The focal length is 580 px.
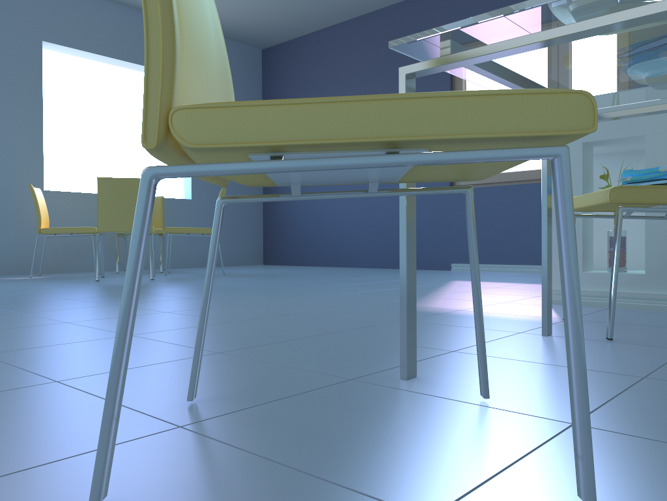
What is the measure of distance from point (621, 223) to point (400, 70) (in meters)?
0.75

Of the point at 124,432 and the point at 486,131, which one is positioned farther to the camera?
the point at 124,432

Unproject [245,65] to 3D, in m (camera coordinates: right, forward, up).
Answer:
(-0.99, 6.54, 2.09)

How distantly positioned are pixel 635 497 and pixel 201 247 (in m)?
5.81

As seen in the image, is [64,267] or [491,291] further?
[64,267]

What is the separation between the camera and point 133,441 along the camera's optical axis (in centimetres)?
71

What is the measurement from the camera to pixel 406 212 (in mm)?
1017

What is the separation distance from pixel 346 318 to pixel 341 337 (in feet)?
1.24

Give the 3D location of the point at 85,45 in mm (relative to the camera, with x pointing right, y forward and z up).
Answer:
(-2227, 5176, 1836)

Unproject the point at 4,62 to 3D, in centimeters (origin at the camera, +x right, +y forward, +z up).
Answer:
(-267, 468, 152)

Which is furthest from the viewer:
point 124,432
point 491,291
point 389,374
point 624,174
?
point 491,291

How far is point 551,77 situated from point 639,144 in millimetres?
1304

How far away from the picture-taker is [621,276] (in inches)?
82.9

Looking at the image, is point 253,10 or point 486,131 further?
point 253,10

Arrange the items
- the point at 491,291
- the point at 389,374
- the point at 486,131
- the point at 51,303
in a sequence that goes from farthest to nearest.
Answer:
the point at 491,291 > the point at 51,303 > the point at 389,374 > the point at 486,131

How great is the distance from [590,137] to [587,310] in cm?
65

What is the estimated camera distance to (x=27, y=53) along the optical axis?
15.8 feet

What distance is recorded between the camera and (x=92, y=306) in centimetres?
229

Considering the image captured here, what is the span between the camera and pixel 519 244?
4.66 metres

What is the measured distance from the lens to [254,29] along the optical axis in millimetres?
6085

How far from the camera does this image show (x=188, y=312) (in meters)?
2.06

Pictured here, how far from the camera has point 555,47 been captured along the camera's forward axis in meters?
1.00

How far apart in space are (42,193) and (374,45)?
129 inches
